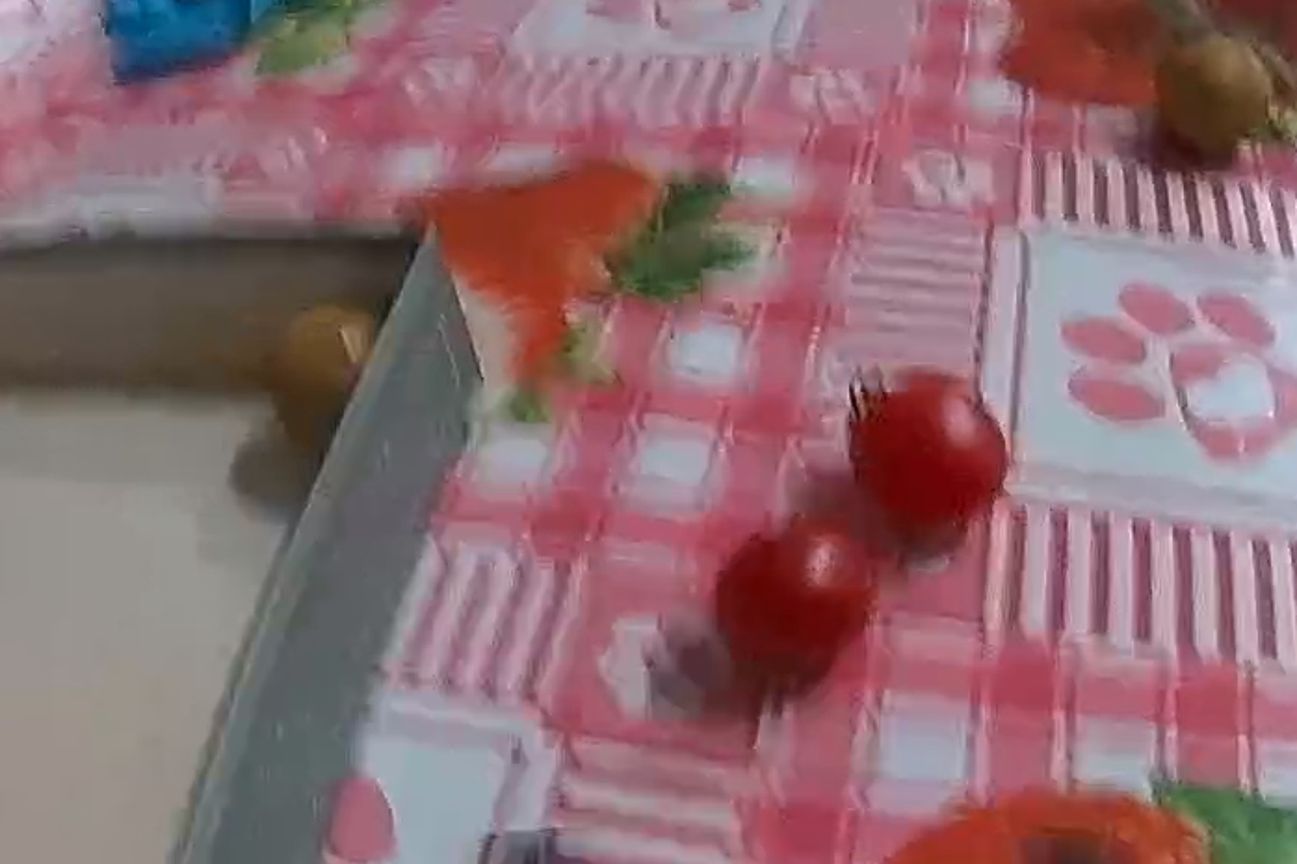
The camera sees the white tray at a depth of 182 millimeters.
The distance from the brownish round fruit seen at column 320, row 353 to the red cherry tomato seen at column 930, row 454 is 96 millimeters.
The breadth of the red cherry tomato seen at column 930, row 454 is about 22 millimeters.
